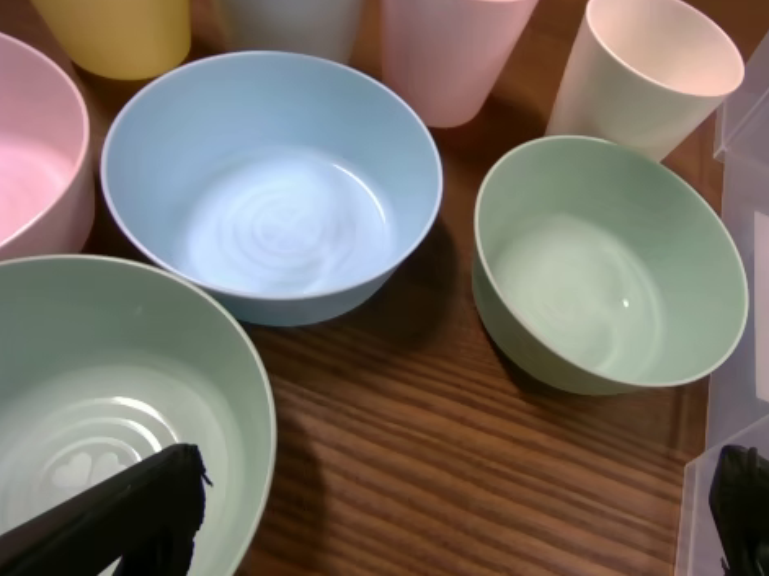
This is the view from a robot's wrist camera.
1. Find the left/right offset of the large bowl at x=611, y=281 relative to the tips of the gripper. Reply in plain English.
From here, 7.4 cm to the right.
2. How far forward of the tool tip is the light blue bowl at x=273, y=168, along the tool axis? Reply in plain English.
17.5 cm along the approach axis.
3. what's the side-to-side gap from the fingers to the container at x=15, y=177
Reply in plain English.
Looks like 18.2 cm to the left.
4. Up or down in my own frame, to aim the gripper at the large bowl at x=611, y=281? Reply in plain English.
Go down.
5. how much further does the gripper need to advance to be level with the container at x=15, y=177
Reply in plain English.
14.0 cm more.
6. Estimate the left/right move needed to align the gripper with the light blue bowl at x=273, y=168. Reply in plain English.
Probably 8.8 cm to the left.
